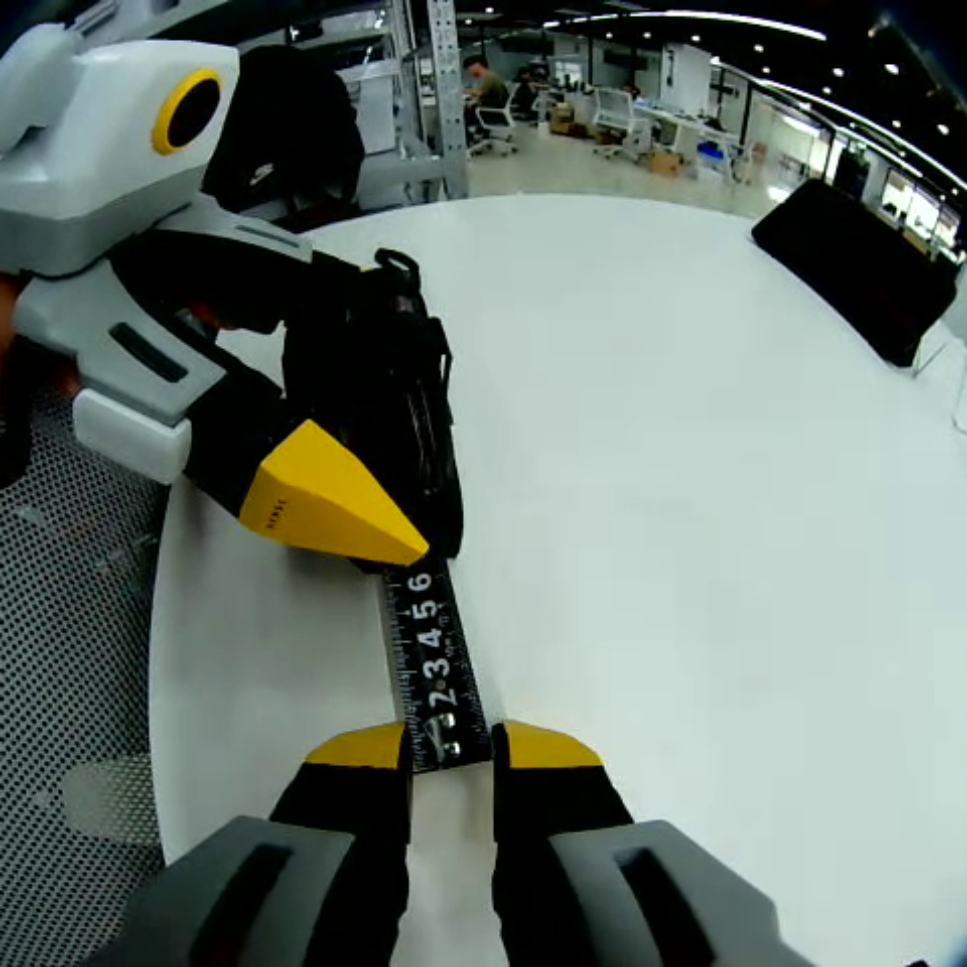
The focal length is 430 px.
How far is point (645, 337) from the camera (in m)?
0.22
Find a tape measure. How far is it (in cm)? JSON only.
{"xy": [430, 655], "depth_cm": 11.6}
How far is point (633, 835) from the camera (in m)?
0.05
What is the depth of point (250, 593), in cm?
15.7
